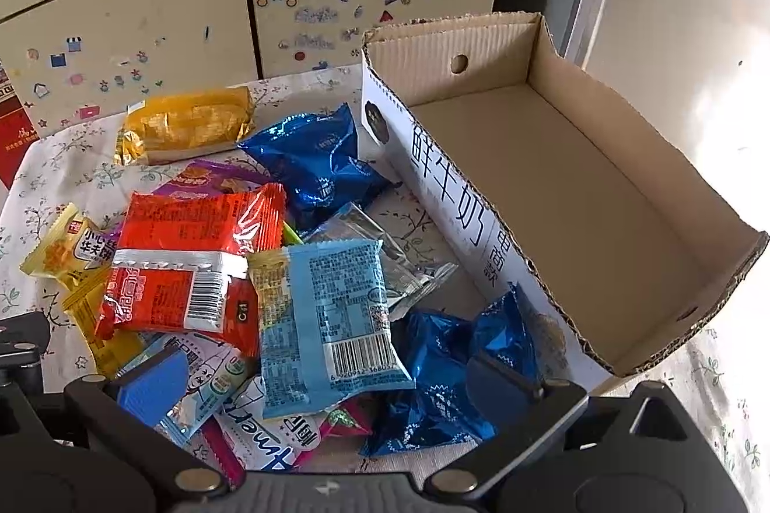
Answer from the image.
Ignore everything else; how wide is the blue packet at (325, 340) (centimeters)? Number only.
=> 6.0
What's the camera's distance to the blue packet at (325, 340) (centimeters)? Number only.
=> 19.2
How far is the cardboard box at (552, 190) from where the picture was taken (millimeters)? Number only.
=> 309
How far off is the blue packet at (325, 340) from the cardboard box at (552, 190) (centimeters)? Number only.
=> 23.1
